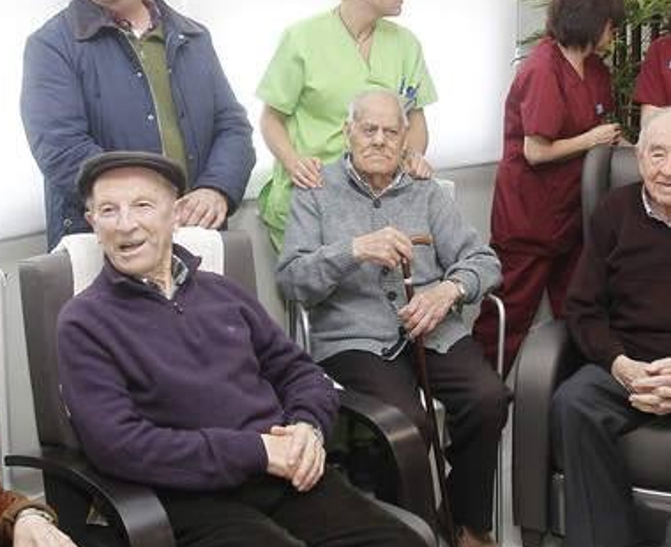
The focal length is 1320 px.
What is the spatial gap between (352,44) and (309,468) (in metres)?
1.57

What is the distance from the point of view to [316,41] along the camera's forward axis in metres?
3.67

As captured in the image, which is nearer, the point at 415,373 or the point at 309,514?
the point at 309,514

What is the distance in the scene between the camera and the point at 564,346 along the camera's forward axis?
3.36m

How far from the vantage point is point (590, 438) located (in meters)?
3.10

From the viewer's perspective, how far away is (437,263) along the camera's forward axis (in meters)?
3.41

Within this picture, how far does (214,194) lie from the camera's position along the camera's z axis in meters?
3.20

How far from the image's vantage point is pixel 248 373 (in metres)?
2.57

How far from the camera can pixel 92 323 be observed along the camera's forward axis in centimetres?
242

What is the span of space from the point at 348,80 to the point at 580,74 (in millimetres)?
919

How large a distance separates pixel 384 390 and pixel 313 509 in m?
0.66

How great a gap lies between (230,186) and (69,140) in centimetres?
45

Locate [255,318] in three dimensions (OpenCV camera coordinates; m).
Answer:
(-0.16, 0.09, 2.66)

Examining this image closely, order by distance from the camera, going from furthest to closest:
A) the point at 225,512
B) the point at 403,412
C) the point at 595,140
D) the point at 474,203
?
the point at 474,203
the point at 595,140
the point at 403,412
the point at 225,512

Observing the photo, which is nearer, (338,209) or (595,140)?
(338,209)

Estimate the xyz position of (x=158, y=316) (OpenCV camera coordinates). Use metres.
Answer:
(-0.33, 0.08, 2.48)

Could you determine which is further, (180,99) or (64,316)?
(180,99)

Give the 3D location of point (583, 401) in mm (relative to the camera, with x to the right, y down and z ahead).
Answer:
(583, 301, 3149)

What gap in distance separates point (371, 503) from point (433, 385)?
802 millimetres

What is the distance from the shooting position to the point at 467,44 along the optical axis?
4.89 metres

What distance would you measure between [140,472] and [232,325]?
37 cm

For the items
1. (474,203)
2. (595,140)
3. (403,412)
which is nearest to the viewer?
(403,412)

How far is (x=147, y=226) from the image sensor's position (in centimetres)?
246
